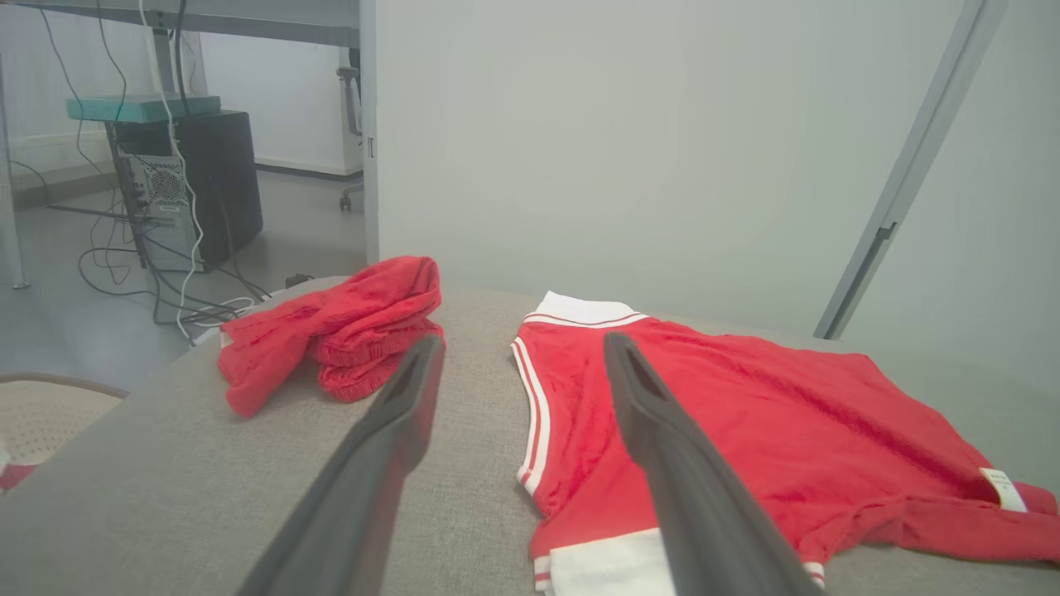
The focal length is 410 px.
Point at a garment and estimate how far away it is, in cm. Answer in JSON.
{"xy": [354, 324], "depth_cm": 30.4}
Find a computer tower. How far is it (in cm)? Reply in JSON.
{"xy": [211, 135], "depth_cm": 128.4}
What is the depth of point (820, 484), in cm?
28.2
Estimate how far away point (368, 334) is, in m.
0.302
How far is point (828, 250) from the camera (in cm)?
80.2
